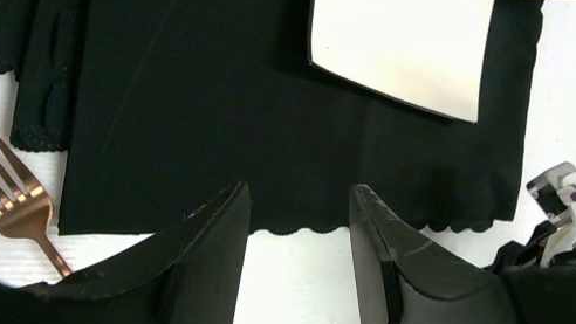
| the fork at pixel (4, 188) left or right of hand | left |
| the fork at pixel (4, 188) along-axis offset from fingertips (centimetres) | 3.5 |
